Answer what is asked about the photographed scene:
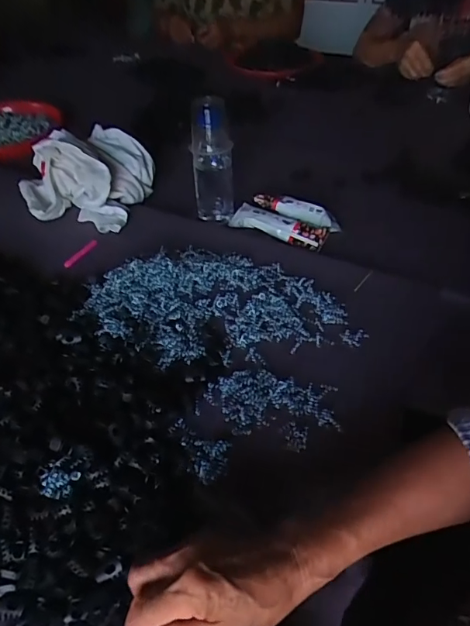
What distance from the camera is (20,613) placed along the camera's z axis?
0.346 meters

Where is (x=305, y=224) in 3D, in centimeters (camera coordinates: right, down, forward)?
(10.5, -13.2, 70.6)

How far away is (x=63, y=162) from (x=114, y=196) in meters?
0.094

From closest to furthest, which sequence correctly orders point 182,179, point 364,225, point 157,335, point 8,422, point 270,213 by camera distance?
point 8,422
point 157,335
point 270,213
point 364,225
point 182,179

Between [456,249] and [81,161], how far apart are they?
0.647 meters

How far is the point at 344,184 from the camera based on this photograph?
86.7 centimetres

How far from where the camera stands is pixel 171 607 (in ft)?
0.978

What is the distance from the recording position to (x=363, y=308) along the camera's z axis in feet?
2.081

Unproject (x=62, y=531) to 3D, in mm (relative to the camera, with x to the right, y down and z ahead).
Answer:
(-134, 170, 370)

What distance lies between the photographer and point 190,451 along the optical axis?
17.71 inches

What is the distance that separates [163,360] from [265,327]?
12.9 cm

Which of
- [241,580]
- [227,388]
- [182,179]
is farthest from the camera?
[182,179]

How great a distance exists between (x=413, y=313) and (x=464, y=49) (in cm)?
84.5

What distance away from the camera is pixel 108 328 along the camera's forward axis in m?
0.538

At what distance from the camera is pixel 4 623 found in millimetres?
350

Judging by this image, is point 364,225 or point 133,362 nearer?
point 133,362

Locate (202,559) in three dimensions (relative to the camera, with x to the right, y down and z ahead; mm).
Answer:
(-21, 162, 312)

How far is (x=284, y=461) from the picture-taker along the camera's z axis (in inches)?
17.24

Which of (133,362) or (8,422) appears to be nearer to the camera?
(8,422)

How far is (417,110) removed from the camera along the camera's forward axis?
1107 mm

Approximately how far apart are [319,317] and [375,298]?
9.5 centimetres

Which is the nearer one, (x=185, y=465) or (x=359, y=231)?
(x=185, y=465)

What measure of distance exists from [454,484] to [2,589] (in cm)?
34.1
